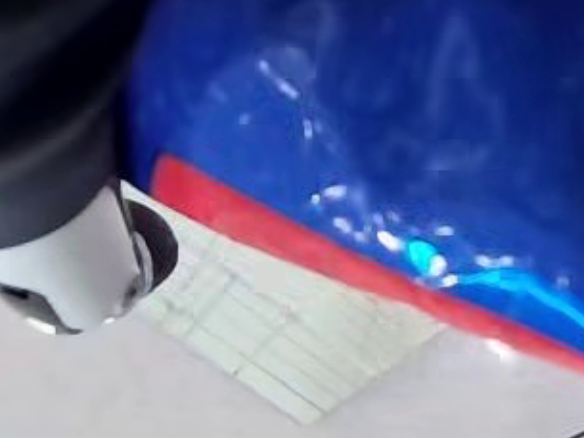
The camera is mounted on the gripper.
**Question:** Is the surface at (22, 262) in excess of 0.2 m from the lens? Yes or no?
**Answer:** No.

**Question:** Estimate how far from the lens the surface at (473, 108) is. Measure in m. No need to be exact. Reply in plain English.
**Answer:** The estimated depth of the surface at (473, 108) from the camera is 0.06 m.

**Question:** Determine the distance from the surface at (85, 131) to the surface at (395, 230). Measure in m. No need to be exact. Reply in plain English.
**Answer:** The real-world distance between the surface at (85, 131) and the surface at (395, 230) is approximately 0.04 m.

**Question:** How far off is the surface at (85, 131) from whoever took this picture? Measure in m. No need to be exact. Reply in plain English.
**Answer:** The depth at the surface at (85, 131) is 0.07 m.

